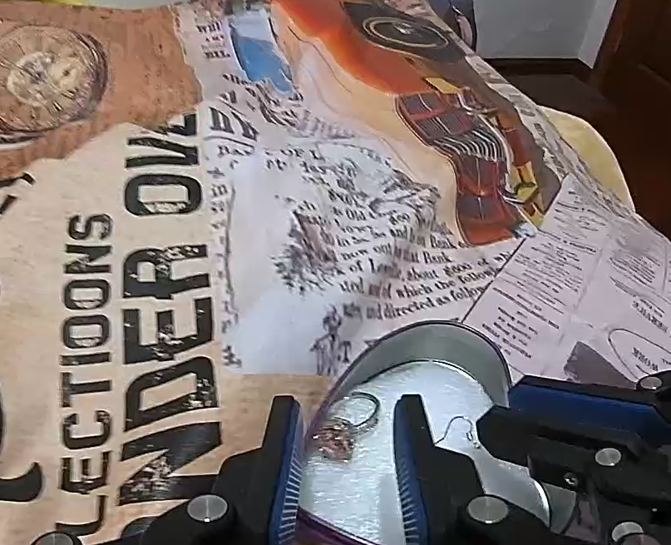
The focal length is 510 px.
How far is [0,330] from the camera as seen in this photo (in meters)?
0.183

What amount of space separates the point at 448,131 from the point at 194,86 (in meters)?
0.227

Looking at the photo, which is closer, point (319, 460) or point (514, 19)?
point (319, 460)

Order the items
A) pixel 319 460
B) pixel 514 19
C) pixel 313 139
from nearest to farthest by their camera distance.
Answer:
pixel 319 460 → pixel 313 139 → pixel 514 19

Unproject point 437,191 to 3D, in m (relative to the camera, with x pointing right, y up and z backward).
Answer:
(0.060, 0.048, -0.295)

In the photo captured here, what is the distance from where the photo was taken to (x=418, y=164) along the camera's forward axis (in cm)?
32.8

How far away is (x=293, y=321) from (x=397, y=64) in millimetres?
409

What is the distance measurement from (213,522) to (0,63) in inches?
18.34

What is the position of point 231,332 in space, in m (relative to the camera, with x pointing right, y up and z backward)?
(-0.041, -0.024, -0.200)

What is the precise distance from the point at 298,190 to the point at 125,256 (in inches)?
3.75

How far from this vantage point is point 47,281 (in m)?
0.207

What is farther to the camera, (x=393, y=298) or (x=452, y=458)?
(x=393, y=298)

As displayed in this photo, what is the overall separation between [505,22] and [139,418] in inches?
73.98

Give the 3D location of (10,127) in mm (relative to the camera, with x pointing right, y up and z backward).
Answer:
(-265, 118, -343)

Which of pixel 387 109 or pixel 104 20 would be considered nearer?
pixel 387 109

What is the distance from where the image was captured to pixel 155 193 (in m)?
0.249

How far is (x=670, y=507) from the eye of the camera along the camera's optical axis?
86 mm

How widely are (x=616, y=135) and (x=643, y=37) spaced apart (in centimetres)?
43.3

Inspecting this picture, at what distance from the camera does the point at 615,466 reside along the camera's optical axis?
105mm

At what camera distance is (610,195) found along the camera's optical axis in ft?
1.258

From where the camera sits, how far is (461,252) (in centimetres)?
28.6

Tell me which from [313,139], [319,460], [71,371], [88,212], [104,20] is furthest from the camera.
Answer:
[104,20]

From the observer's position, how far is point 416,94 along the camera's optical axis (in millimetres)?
482
